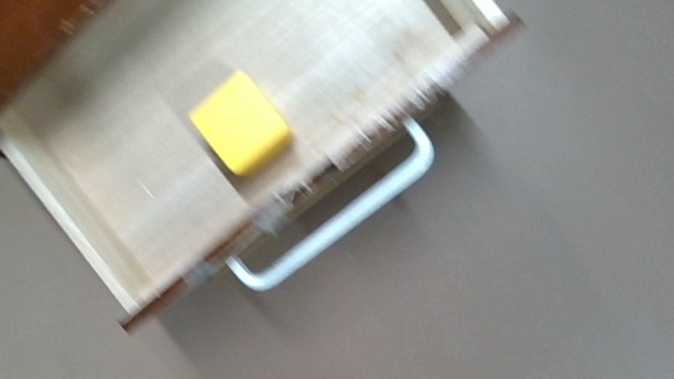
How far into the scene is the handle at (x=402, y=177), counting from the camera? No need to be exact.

Approx. 15 in.

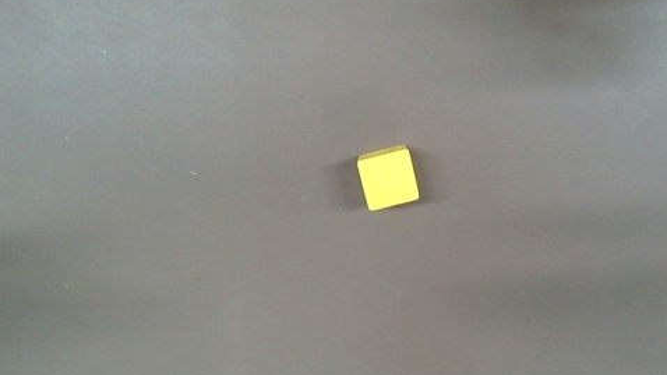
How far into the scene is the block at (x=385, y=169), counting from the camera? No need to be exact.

Approx. 20 in.

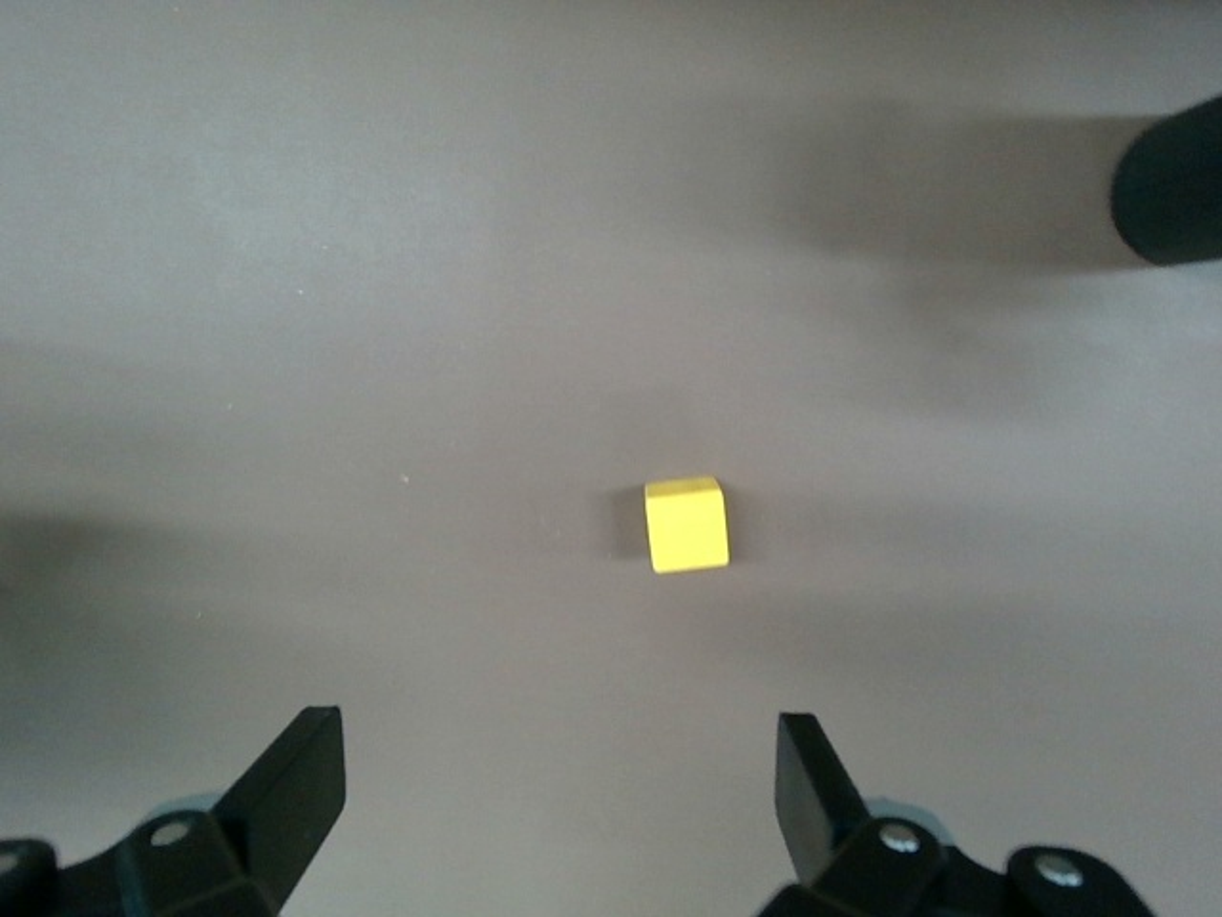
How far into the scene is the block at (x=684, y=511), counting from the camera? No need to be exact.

Approx. 19 in.

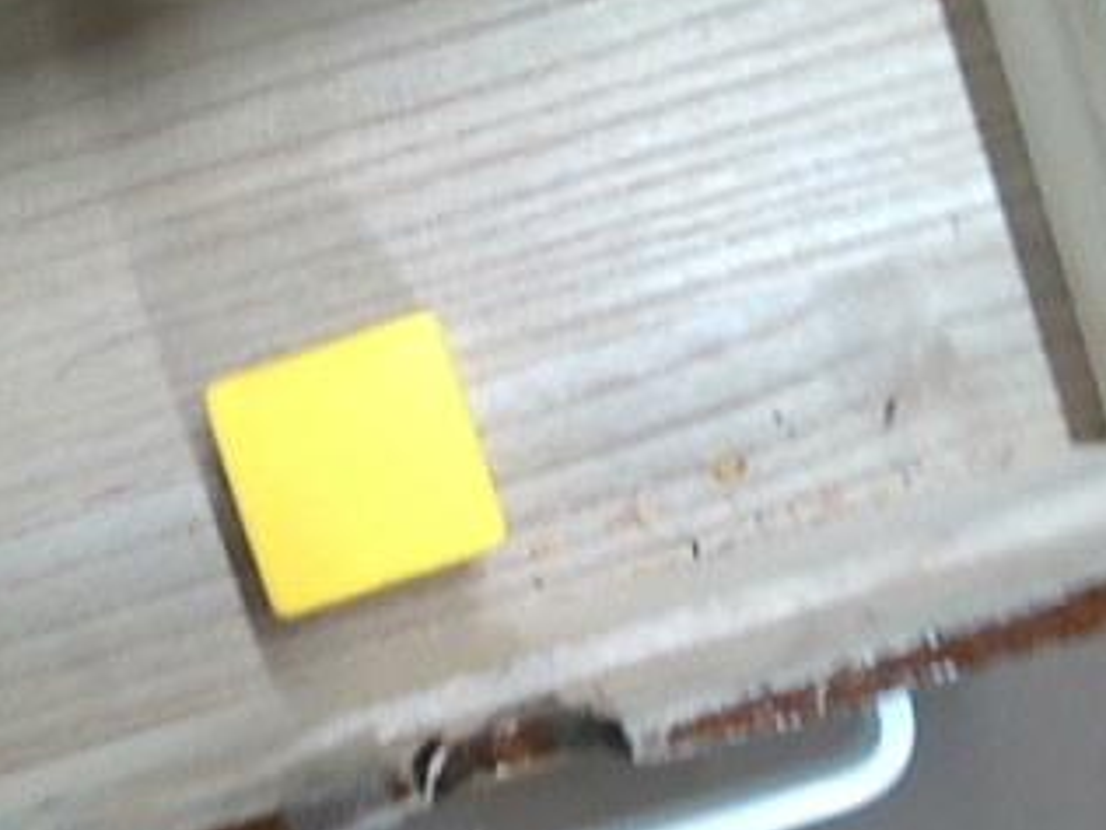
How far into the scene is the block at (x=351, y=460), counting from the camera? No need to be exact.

Approx. 11 in.

